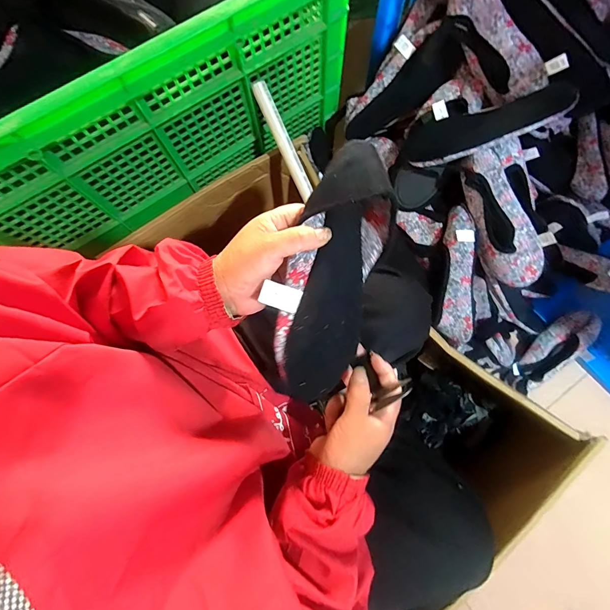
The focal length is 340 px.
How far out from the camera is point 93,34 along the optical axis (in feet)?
1.61

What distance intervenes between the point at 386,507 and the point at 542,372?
0.54m

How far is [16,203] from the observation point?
486 millimetres

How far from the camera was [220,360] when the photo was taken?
16.45 inches

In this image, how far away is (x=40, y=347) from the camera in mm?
224

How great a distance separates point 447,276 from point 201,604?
0.56m

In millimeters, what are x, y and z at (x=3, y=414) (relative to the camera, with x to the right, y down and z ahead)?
(-169, 61, 199)

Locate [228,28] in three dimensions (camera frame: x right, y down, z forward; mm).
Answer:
(-99, -357, 433)

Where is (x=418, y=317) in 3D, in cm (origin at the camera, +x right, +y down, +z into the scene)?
(13.8, 1.5, 41.0)

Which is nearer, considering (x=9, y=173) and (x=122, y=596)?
(x=122, y=596)

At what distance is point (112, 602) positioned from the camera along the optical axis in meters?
0.21

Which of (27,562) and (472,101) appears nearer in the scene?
(27,562)

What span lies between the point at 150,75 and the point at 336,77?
0.36 meters

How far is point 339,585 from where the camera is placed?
31.4 centimetres

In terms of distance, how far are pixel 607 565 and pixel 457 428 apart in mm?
987

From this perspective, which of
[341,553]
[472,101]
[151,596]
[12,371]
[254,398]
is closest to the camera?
[12,371]

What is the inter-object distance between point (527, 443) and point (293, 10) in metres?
0.80

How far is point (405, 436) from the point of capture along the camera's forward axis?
56.6cm

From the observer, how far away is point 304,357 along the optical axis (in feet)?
1.05

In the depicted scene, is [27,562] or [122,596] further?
[122,596]

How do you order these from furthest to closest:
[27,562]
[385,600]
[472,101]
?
1. [472,101]
2. [385,600]
3. [27,562]

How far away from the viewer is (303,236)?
304 millimetres

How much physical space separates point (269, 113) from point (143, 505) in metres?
0.56
